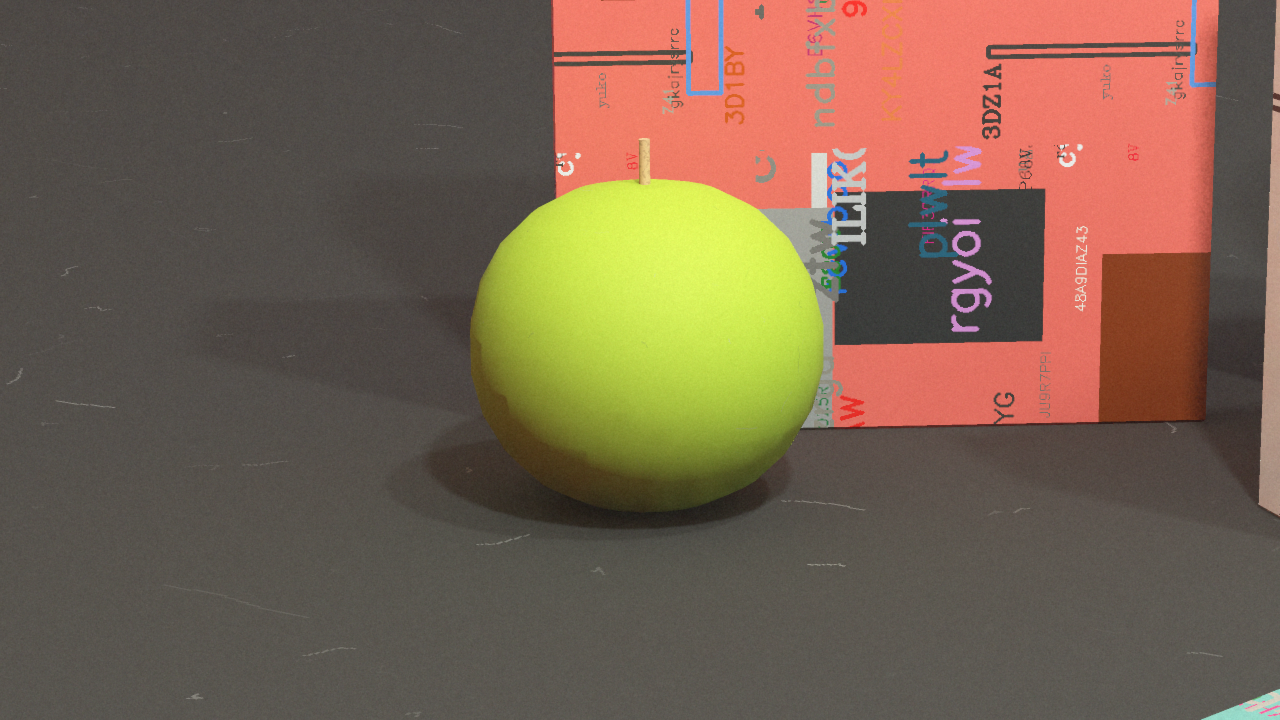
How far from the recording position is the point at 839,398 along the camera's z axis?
83.7 centimetres

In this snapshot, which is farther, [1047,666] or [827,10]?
[827,10]

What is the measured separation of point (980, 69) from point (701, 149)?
0.229ft

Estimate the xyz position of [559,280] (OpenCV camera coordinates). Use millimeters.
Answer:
(-18, -17, 740)

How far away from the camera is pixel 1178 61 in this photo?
820 millimetres

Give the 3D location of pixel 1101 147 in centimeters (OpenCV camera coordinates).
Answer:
(11.2, -5.1, 82.4)

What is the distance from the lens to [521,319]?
744mm

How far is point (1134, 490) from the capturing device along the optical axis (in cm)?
78.6

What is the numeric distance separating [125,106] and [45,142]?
7.6 centimetres

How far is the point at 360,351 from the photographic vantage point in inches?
36.30

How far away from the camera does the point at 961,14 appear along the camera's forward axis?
815 millimetres

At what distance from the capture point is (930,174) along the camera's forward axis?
2.704 feet

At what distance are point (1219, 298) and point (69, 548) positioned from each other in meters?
0.370

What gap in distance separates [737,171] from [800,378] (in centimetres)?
8.6

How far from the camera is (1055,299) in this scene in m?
0.833

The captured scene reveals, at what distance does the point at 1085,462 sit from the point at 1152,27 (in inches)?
4.17

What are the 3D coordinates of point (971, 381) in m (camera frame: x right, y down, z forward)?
(0.082, 0.005, 0.837)

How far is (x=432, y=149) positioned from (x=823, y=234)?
40.1cm

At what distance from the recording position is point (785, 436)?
758mm

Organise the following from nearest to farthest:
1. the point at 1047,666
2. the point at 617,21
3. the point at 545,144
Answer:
the point at 1047,666
the point at 617,21
the point at 545,144

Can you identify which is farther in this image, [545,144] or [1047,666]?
[545,144]

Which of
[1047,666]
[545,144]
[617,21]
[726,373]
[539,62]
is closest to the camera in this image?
[1047,666]

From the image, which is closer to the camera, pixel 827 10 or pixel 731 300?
pixel 731 300
